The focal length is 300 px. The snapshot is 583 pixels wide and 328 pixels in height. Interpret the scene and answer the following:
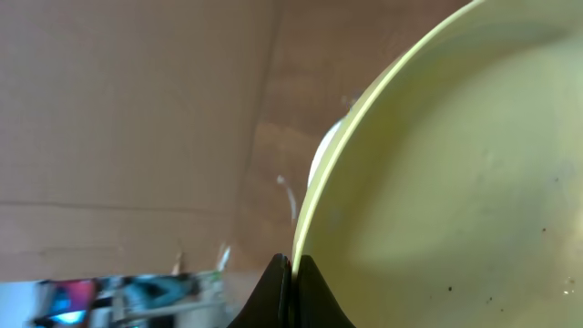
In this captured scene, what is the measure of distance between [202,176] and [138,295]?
2.540 m

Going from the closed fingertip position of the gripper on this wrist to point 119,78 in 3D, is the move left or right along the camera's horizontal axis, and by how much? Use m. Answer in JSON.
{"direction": "left", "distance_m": 0.304}

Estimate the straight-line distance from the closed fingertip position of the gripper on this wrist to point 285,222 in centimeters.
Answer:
43.6

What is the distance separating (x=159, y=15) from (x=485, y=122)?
0.572 m

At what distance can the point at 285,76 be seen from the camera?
59.2 cm

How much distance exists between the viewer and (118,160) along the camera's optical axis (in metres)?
0.548

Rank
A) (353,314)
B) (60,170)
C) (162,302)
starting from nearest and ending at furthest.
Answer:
1. (353,314)
2. (60,170)
3. (162,302)

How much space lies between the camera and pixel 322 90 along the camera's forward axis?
1.609 feet

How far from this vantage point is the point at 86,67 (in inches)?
19.29

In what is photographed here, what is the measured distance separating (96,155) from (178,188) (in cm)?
15.9

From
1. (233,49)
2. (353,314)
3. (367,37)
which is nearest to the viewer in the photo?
(353,314)

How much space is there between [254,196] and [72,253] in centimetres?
35.3

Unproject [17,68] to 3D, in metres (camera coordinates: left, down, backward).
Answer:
(0.419, -0.147, -0.446)

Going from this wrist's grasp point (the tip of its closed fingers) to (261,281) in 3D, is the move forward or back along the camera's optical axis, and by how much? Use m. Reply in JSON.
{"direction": "back", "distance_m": 0.021}

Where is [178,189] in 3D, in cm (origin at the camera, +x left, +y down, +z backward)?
(23.8, 5.2, -61.9)

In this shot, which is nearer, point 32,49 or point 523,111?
point 523,111

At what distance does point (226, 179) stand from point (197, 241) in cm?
15.5

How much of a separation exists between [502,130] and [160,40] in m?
0.569

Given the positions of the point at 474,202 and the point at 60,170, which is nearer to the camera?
the point at 474,202

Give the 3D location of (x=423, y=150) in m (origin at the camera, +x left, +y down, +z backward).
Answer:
(-0.052, -0.006, -0.118)

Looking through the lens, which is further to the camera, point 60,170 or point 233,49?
point 233,49

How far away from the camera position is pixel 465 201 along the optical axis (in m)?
0.129

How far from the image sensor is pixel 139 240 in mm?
601

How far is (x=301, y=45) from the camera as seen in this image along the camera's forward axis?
0.559m

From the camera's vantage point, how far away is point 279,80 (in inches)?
24.02

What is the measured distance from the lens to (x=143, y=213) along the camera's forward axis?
59.2cm

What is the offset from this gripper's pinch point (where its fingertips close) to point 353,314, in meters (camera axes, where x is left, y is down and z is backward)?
(-0.025, 0.026, -0.022)
